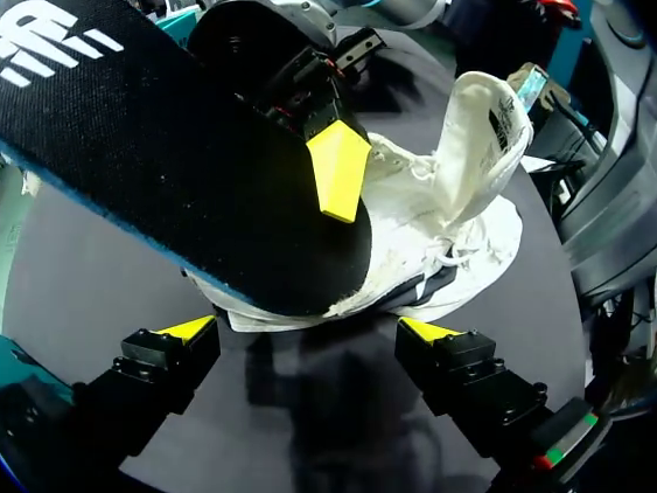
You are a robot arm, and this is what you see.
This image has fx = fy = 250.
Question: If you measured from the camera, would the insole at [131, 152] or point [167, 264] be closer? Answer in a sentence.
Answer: The insole at [131, 152] is in front.

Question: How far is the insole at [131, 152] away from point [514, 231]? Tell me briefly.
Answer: About 0.258 m, straight-line.

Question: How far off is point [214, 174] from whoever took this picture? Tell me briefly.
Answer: 0.065 m from the camera.

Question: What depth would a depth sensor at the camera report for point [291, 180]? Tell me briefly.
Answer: About 0.090 m from the camera.

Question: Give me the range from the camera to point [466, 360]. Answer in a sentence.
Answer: The depth is 0.071 m.

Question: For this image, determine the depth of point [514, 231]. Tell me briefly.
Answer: Somewhere near 0.180 m.

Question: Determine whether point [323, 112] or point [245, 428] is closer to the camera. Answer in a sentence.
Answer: Point [323, 112] is closest.

